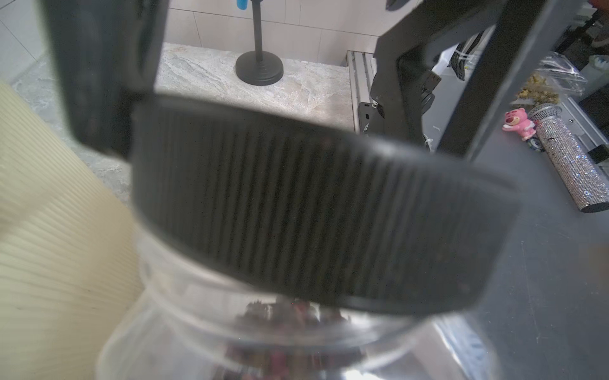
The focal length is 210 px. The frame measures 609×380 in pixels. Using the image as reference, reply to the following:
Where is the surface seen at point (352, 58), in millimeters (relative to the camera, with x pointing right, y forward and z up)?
(151, 565, 351)

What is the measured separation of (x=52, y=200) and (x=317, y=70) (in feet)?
1.785

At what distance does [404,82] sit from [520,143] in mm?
587

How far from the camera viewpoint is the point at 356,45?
568mm

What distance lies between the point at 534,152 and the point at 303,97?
50.8 cm

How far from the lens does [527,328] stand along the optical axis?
0.282m

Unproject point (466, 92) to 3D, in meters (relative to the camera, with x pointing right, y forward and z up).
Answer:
(0.052, 0.065, 0.031)

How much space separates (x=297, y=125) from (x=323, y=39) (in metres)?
0.656

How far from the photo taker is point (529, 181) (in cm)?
41.0

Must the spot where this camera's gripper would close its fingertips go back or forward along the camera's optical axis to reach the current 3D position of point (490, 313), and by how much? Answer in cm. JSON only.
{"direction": "forward", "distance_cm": 19.0}

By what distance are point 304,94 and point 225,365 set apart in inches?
19.88

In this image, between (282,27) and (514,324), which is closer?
(514,324)

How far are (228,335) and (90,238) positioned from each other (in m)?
0.197

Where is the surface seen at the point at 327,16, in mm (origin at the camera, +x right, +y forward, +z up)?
(79, 525, 424)

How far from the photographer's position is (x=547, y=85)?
497 millimetres

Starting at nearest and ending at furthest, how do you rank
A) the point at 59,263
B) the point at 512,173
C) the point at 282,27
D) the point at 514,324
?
the point at 59,263, the point at 514,324, the point at 512,173, the point at 282,27

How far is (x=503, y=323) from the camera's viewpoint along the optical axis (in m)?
0.282

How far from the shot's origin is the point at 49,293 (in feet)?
0.493

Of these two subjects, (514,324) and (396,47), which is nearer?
(396,47)

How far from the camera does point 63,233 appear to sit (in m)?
0.157

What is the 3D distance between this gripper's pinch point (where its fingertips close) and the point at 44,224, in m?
0.179

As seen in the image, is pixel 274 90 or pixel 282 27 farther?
pixel 282 27

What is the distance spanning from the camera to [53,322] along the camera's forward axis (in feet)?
0.528

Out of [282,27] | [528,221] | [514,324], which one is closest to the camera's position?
[514,324]

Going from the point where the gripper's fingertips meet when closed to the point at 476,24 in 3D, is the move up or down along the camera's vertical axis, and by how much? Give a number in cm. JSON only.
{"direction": "up", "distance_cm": 10.2}

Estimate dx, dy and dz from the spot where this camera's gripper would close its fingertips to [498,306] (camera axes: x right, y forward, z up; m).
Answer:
(0.278, 0.196, -0.087)

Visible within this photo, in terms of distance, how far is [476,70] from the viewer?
6.3 centimetres
